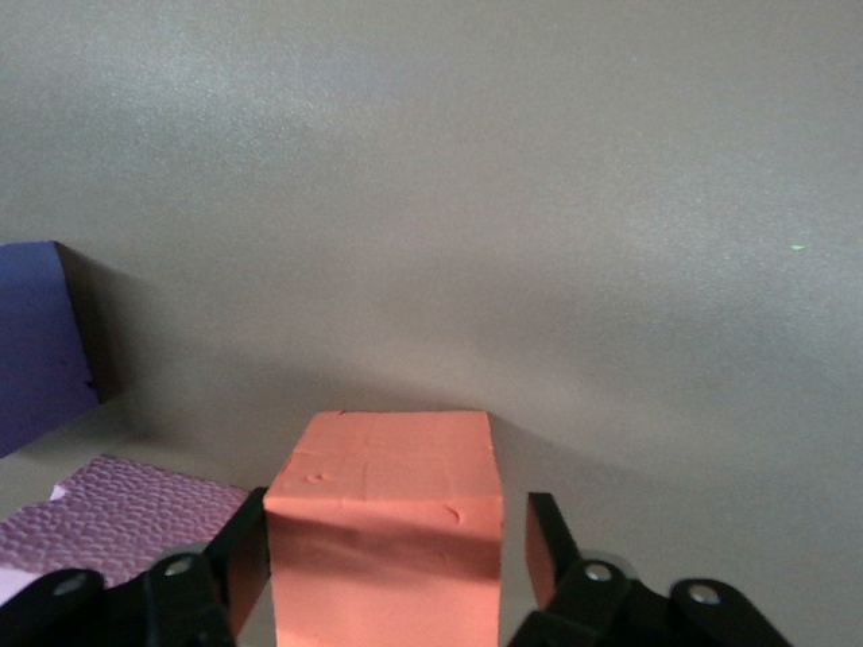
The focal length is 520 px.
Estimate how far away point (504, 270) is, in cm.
17.6
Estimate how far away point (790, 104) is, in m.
0.161
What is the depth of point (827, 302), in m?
0.175
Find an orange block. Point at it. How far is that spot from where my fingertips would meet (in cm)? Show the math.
Where the fingertips would meet: at (403, 526), depth ≈ 16.4 cm
Orange block: at (384, 502), depth ≈ 13.2 cm
Forward = object depth − fingertip depth = 13.2 − 16.4 = -3.2 cm
Right of the fingertips ≈ -0.3 cm
Down from the fingertips ≈ -1.9 cm
Distance = √(forward² + right² + down²) = √((-3.2)² + (-0.3)² + (-1.9)²) = 3.7 cm
